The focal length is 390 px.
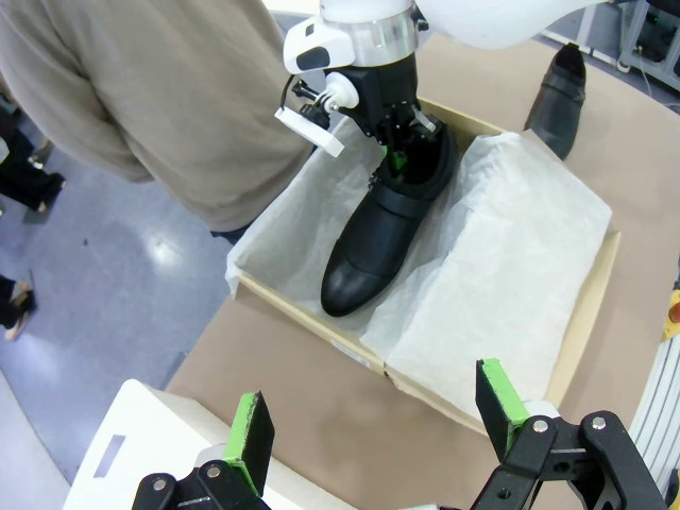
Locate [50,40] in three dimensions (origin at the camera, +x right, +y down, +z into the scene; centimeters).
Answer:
(-34.3, -26.1, 30.8)

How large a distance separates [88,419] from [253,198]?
168.2 centimetres

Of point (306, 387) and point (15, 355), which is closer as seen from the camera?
point (306, 387)

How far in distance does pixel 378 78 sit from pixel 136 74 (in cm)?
32.1

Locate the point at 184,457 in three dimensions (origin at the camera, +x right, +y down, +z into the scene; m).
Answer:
(-0.210, 0.265, 0.445)

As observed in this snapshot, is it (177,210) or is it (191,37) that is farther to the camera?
(177,210)

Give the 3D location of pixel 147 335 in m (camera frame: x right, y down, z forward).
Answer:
(-0.916, 0.353, 1.657)

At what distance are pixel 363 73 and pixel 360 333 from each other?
0.32 metres

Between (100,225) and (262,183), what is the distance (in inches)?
71.90

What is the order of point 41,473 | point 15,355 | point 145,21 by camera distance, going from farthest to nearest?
point 15,355
point 41,473
point 145,21

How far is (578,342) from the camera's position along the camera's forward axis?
41.8 centimetres

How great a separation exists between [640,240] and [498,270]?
30.5 centimetres

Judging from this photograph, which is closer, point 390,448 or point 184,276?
point 390,448

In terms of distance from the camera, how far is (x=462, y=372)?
385mm

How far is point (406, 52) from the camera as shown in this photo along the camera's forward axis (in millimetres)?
314

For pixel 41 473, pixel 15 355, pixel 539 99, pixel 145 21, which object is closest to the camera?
pixel 145 21

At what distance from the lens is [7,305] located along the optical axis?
1.76m

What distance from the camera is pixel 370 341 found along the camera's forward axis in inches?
19.51

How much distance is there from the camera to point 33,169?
197.1cm

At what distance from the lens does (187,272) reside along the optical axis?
173.6cm

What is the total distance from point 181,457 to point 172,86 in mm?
504

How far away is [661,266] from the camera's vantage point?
1.500 ft

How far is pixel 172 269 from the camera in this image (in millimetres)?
1760
